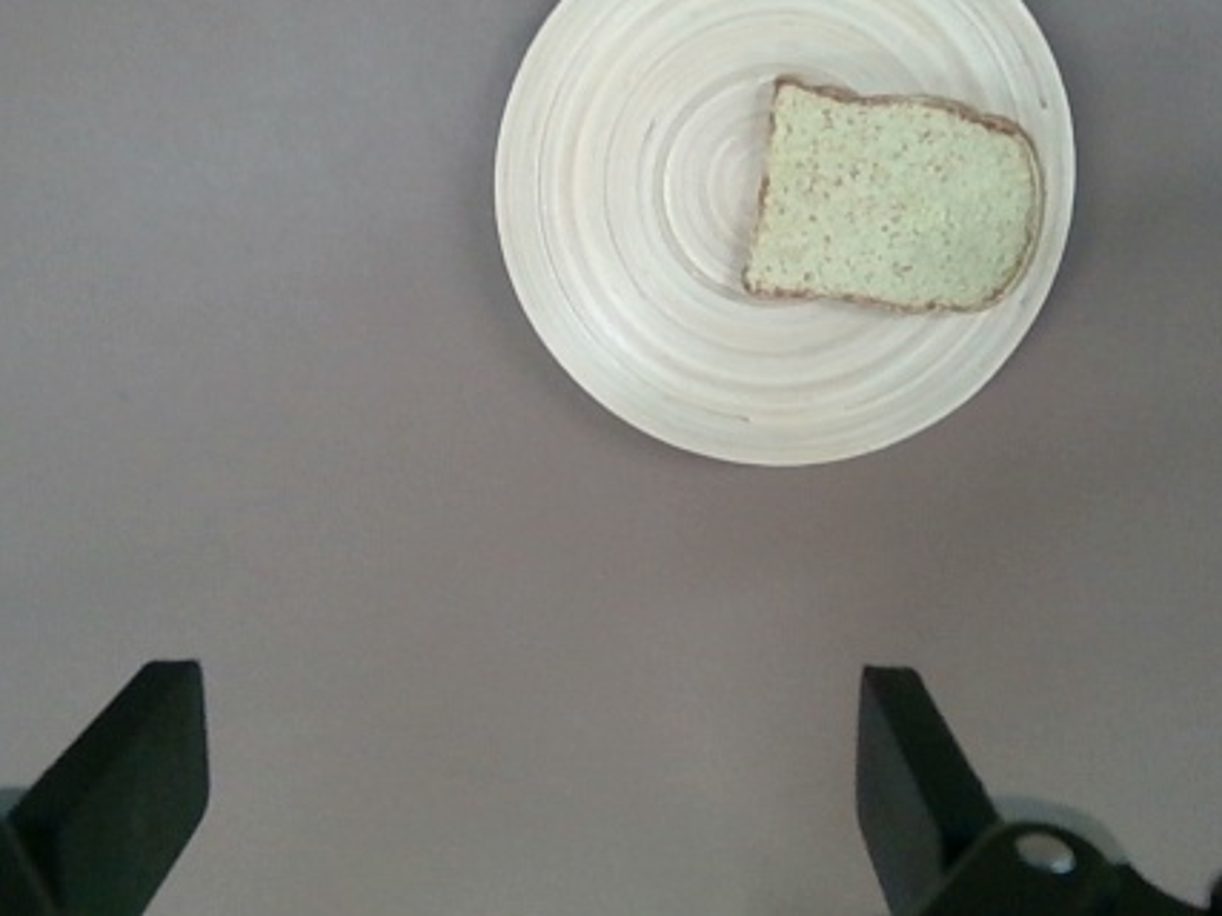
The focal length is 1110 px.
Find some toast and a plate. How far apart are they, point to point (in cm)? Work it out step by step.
Toast: at (894, 201), depth ~ 58.3 cm
Plate: at (622, 187), depth ~ 61.8 cm
Difference across the image ~ 14.3 cm
Depth difference = 61.8 - 58.3 = 3.5 cm
Distance = sqrt(difference across the image**2 + depth difference**2) = sqrt(14.3**2 + 3.5**2) = 14.7 cm
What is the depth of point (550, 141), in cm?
60.4
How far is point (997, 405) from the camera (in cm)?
64.1
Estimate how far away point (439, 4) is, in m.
0.625
